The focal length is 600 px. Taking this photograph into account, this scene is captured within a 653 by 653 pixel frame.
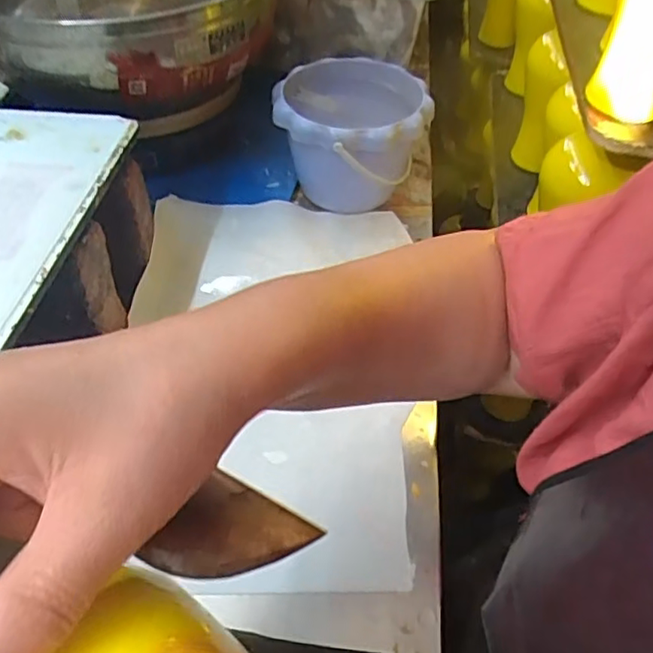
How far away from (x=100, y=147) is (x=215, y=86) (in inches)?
6.15

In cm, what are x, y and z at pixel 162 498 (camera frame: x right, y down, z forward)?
(-4.7, 4.9, 17.1)

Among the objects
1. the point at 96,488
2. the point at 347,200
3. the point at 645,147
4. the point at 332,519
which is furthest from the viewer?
the point at 347,200

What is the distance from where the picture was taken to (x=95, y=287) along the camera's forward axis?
46.3cm

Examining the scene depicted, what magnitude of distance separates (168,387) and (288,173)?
54.9cm

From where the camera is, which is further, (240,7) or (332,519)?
(240,7)

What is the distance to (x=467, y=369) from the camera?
31.6cm

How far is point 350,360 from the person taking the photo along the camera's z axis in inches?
9.78

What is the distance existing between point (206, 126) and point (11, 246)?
31.4 centimetres

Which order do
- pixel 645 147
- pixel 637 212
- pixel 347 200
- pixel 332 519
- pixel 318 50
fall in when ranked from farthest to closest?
pixel 318 50 > pixel 347 200 > pixel 645 147 > pixel 332 519 > pixel 637 212

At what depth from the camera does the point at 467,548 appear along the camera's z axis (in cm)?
46.2

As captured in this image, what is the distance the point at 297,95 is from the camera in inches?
25.62

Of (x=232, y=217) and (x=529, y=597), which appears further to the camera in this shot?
(x=232, y=217)

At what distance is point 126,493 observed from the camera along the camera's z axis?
6.55 inches

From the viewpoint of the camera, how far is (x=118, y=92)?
1.768 feet

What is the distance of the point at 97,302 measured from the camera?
1.539 ft

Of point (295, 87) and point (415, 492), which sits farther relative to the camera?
point (295, 87)

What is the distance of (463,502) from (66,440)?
92.9 cm

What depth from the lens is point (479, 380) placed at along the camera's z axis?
333 mm

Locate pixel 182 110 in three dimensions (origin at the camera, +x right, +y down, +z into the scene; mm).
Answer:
(-145, -217, 606)

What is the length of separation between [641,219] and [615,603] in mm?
155

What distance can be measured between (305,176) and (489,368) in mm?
358

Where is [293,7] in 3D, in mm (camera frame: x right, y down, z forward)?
(-41, -399, 753)
